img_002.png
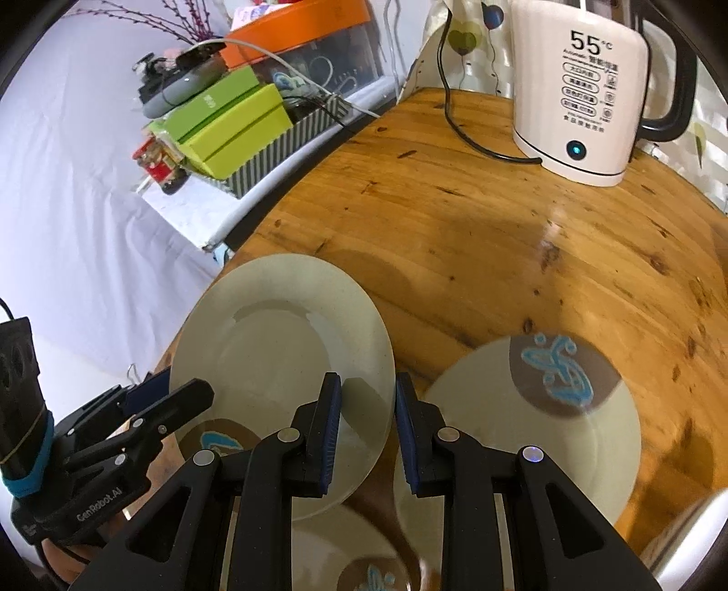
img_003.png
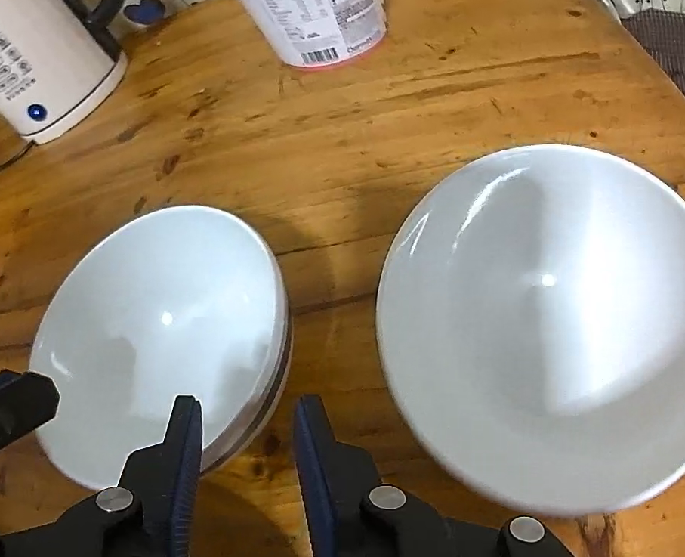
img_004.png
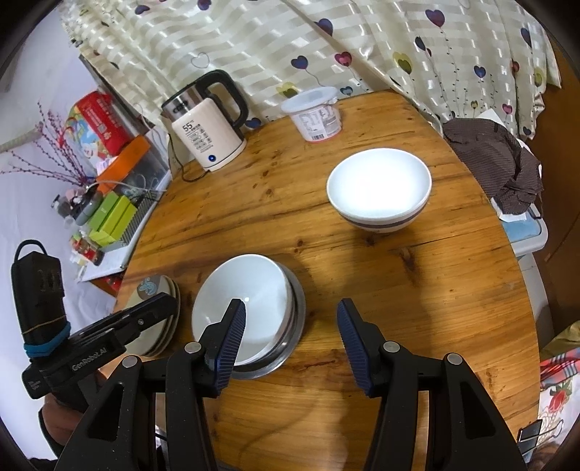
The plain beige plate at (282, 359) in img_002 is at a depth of 14.5 centimeters.
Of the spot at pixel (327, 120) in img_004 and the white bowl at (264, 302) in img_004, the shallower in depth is the white bowl at (264, 302) in img_004.
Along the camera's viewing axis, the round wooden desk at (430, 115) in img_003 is 25.2 centimeters out.
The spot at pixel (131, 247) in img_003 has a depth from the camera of 17.5 centimeters.
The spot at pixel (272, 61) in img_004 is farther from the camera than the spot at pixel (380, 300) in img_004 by 27.2 centimeters.
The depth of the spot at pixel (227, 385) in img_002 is 15.0 centimeters.
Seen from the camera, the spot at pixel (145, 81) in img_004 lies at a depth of 44.9 centimeters.
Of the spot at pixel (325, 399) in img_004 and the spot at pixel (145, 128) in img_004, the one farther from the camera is the spot at pixel (145, 128) in img_004.
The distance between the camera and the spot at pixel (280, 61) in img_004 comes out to 47.4 centimeters.
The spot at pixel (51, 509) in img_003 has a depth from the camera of 18.3 centimeters.
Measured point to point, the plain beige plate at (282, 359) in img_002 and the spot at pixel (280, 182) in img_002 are 30.6 centimeters apart.
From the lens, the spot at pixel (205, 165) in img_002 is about 30.4 centimeters away.
